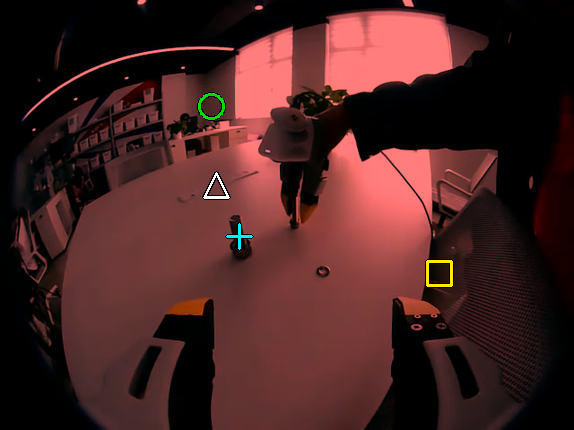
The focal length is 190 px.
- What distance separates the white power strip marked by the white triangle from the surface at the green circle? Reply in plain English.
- Estimated: 522.1 cm.
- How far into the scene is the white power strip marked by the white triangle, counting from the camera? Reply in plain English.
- About 56.6 cm from the camera.
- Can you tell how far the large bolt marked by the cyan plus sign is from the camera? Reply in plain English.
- Roughly 27.9 cm.
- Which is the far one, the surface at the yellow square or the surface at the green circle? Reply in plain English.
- It would be the surface at the green circle.
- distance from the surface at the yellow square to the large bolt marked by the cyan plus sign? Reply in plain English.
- Somewhere around 34.0 cm.
